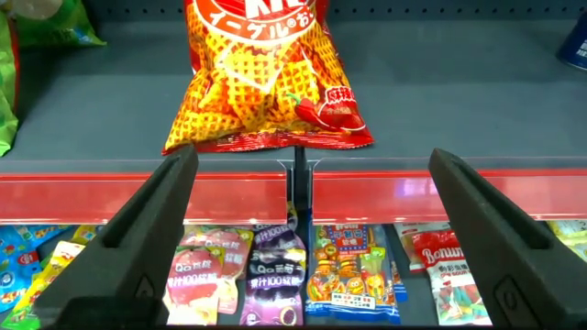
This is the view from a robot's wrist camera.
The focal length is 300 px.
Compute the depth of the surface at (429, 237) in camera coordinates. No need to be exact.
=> 62 centimeters
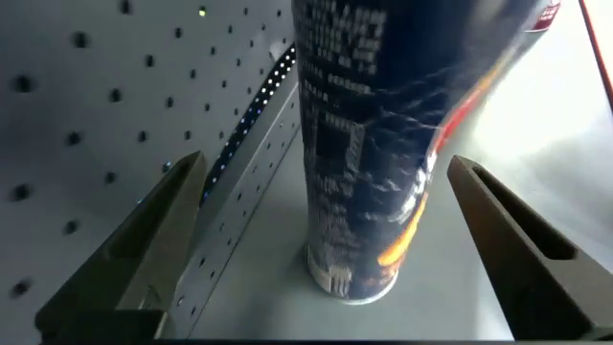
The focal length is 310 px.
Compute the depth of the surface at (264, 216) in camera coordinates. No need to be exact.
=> 26 centimeters
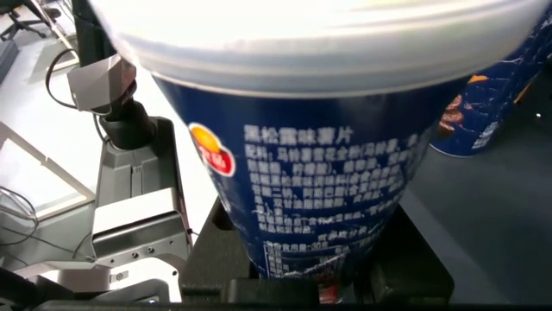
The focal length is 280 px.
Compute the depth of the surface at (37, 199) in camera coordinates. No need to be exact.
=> 154 centimeters
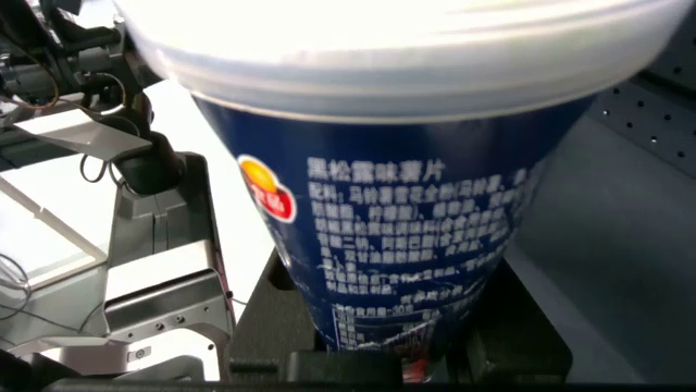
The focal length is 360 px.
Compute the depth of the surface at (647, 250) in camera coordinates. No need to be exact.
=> 27 centimeters
